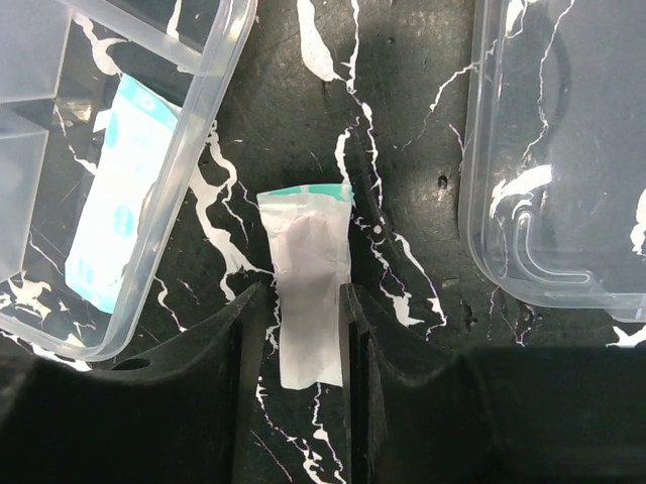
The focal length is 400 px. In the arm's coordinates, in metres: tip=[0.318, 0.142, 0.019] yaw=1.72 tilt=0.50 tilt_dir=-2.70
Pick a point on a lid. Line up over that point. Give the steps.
Lid: pixel (552, 196)
Spot straight below the gripper: (303, 287)
Gap right in the image: about 0.084 m
Gap up in the image: about 0.039 m
Image right, in the arm's axes = (cos(yaw), sin(yaw)) = (cos(1.72), sin(1.72)) = (-0.149, 0.989)
Image up, in the arm's axes = (-sin(yaw), cos(yaw)) = (-0.989, -0.149)
Move = gap right * image right + gap up * image up = 0.084 * (-0.149, 0.989) + 0.039 * (-0.989, -0.149) = (-0.051, 0.077) m
Goal = tip + move = (0.318, 0.142) + (-0.051, 0.077) = (0.267, 0.219) m
Distance to move = sqrt((-0.051)^2 + 0.077^2) = 0.092 m
Already lined up (within 0.02 m)? 0.092 >= 0.02, so no
